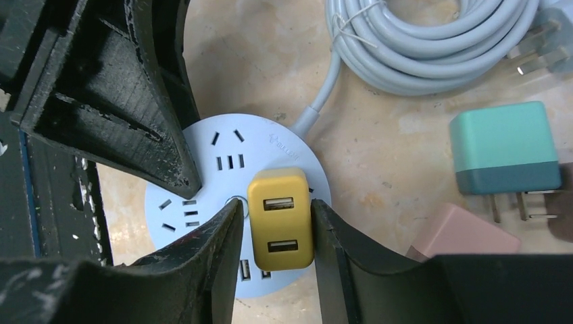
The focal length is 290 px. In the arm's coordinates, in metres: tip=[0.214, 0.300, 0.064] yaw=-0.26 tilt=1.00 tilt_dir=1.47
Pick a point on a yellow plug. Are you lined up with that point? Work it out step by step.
Yellow plug: pixel (277, 192)
Where the gripper would land, going straight down: (278, 204)
Gap right in the picture ≈ 0.006 m
Gap up in the picture ≈ 0.006 m
Picture right, in the arm's axes = (cos(yaw), sin(yaw)) = (cos(-0.26), sin(-0.26)) = (0.966, -0.257)
Picture up, in the arm's axes = (-sin(yaw), cos(yaw)) = (0.257, 0.966)
Move = gap right × picture right + gap up × picture up = 0.006 × (0.966, -0.257) + 0.006 × (0.257, 0.966) = (0.007, 0.004) m
New position = tip + move = (0.214, 0.300) + (0.007, 0.004) = (0.221, 0.304) m
Length of the move = √(0.007² + 0.004²) = 0.008 m
Lined up (within 0.02 m)? 0.008 < 0.02, so yes
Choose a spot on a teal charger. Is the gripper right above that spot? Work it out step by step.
Teal charger: pixel (504, 152)
Where the gripper would land, going straight down: (278, 204)
Gap right in the picture ≈ 0.113 m
Gap up in the picture ≈ 0.026 m
Picture right, in the arm's axes = (cos(yaw), sin(yaw)) = (cos(-0.26), sin(-0.26)) = (0.966, -0.257)
Picture up, in the arm's axes = (-sin(yaw), cos(yaw)) = (0.257, 0.966)
Move = gap right × picture right + gap up × picture up = 0.113 × (0.966, -0.257) + 0.026 × (0.257, 0.966) = (0.116, -0.004) m
New position = tip + move = (0.214, 0.300) + (0.116, -0.004) = (0.330, 0.296) m
Length of the move = √(0.116² + (-0.004)²) = 0.116 m
Lined up (within 0.02 m)? 0.116 ≥ 0.02, so no
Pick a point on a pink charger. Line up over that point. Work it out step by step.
Pink charger: pixel (456, 233)
Where the gripper would land, going straight down: (278, 204)
Gap right in the picture ≈ 0.089 m
Gap up in the picture ≈ -0.016 m
Picture right, in the arm's axes = (cos(yaw), sin(yaw)) = (cos(-0.26), sin(-0.26)) = (0.966, -0.257)
Picture up, in the arm's axes = (-sin(yaw), cos(yaw)) = (0.257, 0.966)
Move = gap right × picture right + gap up × picture up = 0.089 × (0.966, -0.257) + (-0.016) × (0.257, 0.966) = (0.082, -0.038) m
New position = tip + move = (0.214, 0.300) + (0.082, -0.038) = (0.296, 0.262) m
Length of the move = √(0.082² + (-0.038)²) = 0.090 m
Lined up before moving (within 0.02 m)? 0.090 ≥ 0.02, so no
